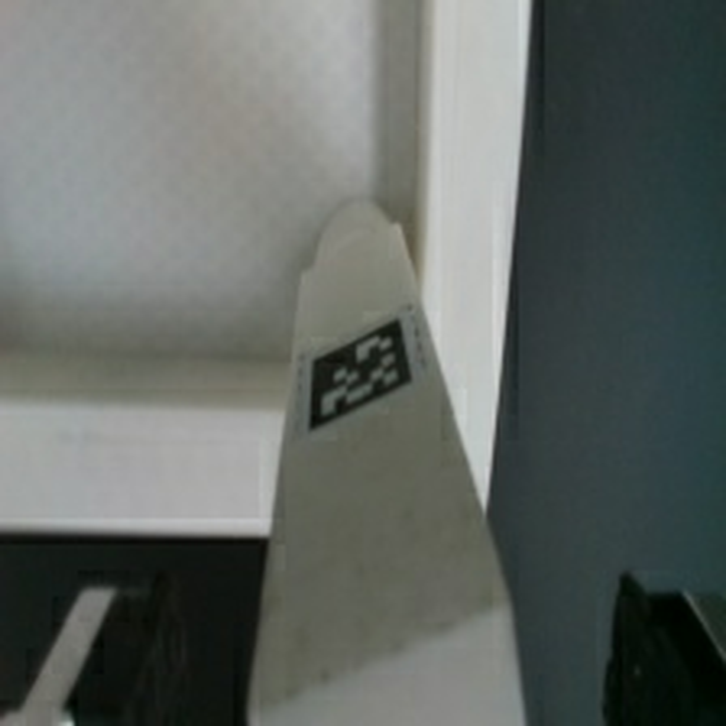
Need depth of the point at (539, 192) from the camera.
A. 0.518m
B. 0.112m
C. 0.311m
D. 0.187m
D
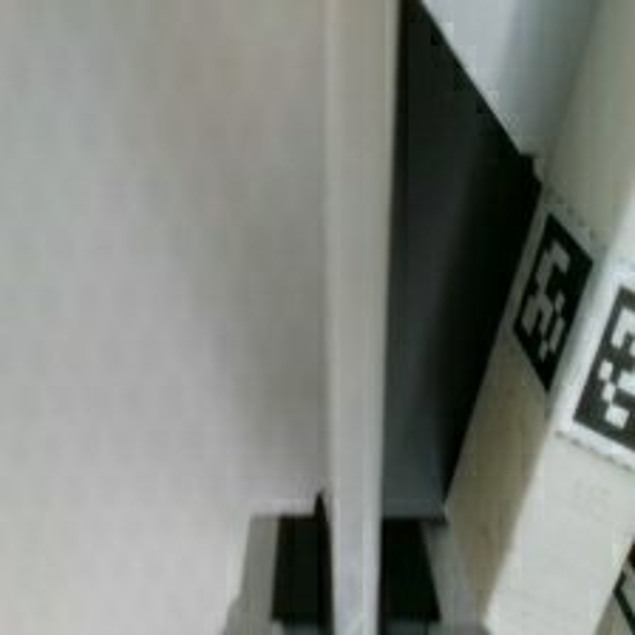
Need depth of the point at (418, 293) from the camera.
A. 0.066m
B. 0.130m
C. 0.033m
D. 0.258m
B
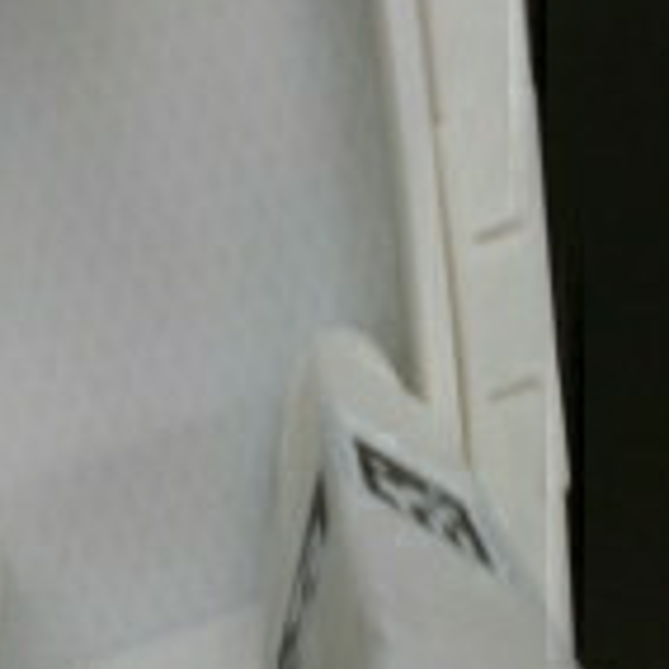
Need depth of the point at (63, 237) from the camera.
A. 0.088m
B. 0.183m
B
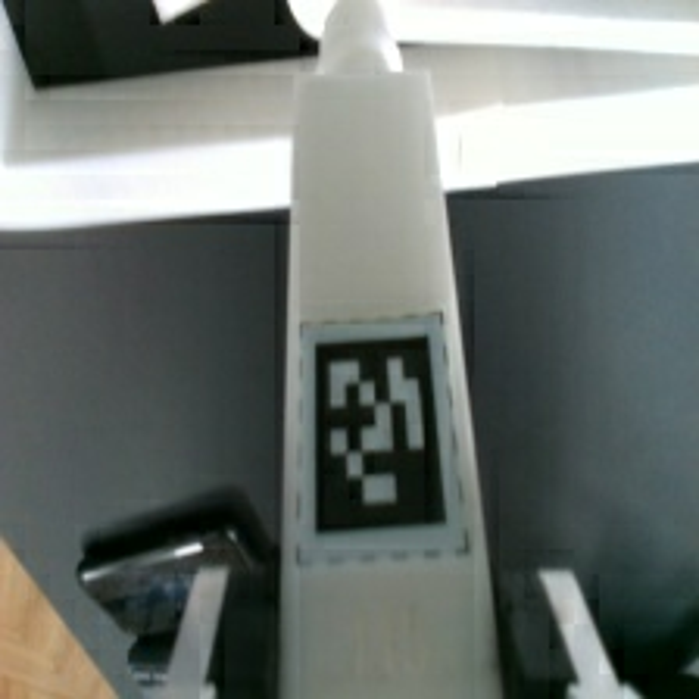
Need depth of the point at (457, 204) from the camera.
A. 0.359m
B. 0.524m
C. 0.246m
C
